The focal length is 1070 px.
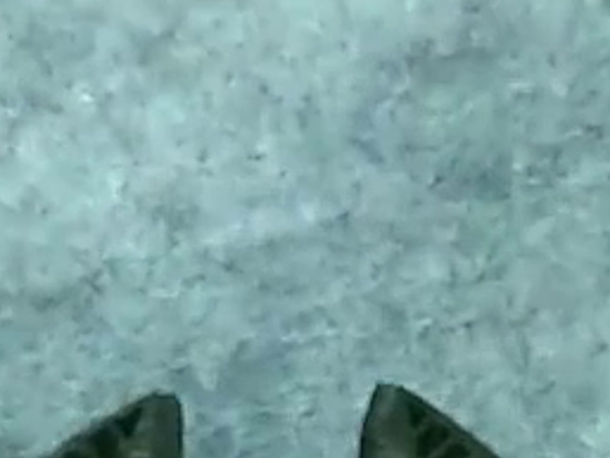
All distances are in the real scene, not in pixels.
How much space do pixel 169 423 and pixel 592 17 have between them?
6.6cm

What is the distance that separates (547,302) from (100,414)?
0.055 metres

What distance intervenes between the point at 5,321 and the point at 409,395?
0.160 feet

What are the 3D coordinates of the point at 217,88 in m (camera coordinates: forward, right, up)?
(0.125, -0.010, 0.016)

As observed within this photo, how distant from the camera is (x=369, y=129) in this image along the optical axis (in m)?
0.124

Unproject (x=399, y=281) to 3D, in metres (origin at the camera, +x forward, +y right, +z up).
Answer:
(0.126, 0.011, -0.006)

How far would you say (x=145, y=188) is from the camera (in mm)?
126

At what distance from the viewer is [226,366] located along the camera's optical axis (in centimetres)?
12.7

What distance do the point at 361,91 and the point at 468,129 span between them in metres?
0.013

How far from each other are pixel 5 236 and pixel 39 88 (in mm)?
18

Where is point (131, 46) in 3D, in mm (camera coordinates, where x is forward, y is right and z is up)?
(125, -20, 21)

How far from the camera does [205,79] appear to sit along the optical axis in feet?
0.409

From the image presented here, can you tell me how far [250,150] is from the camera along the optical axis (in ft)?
0.410

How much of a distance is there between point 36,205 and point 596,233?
0.066 metres

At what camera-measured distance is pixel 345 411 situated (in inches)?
5.04

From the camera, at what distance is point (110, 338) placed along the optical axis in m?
0.127

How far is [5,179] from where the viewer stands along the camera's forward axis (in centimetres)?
12.6

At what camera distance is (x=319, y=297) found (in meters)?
0.126
